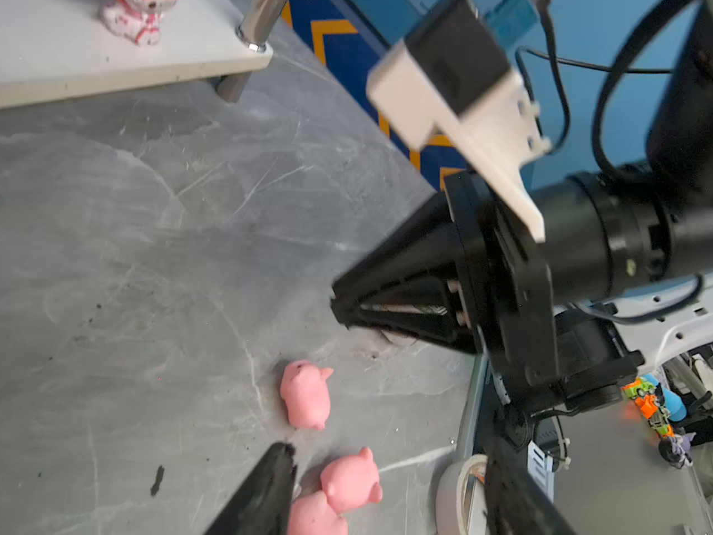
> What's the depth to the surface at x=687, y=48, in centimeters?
approx. 11 centimeters
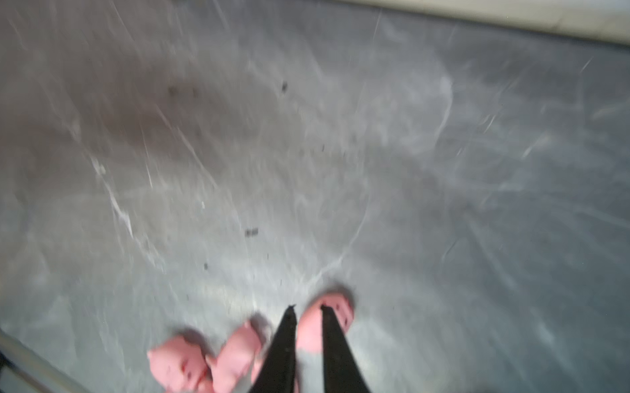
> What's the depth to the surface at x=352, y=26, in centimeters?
approx. 22 centimeters
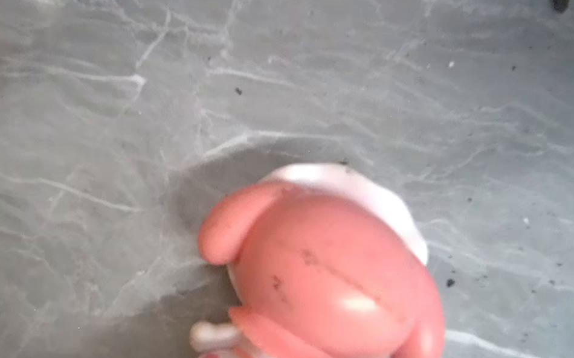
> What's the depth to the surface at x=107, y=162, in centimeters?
approx. 11 centimeters
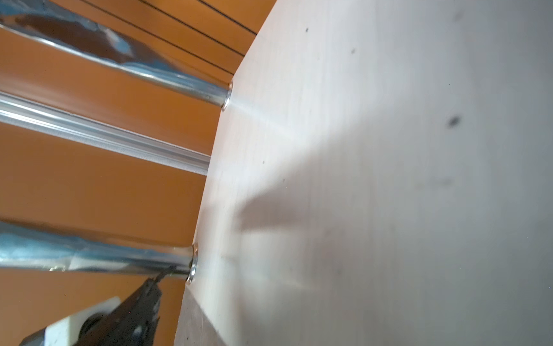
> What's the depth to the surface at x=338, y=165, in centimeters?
approx. 6 centimeters
